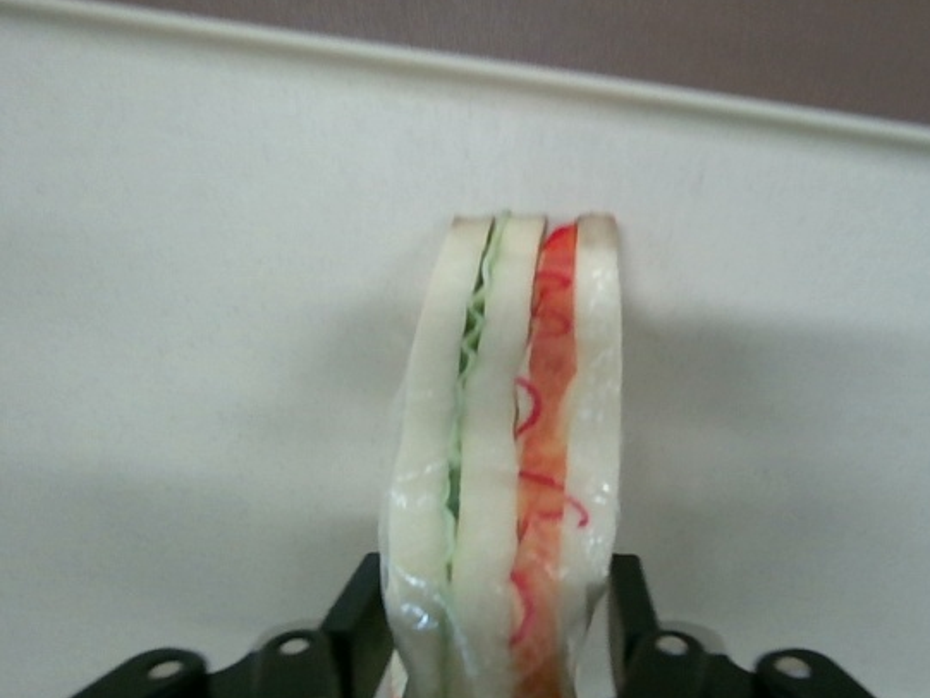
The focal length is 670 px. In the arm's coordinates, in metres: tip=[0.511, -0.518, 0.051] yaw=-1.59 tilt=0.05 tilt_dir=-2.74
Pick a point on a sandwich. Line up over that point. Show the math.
Sandwich: pixel (507, 499)
Where the gripper would land: (505, 583)
Gap right in the picture ≈ 0.002 m
Gap up in the picture ≈ 0.030 m
Picture right, in the arm's axes = (cos(yaw), sin(yaw)) = (cos(-1.59), sin(-1.59)) = (-0.019, -1.000)
Picture up, in the arm's axes = (-sin(yaw), cos(yaw)) = (1.000, -0.019)
Move = gap right × picture right + gap up × picture up = 0.002 × (-0.019, -1.000) + 0.030 × (1.000, -0.019) = (0.030, -0.003) m
New position = tip + move = (0.511, -0.518) + (0.030, -0.003) = (0.541, -0.521) m
Length of the move = √(0.030² + (-0.003)²) = 0.030 m
Lined up before moving (within 0.02 m)? 0.030 ≥ 0.02, so no
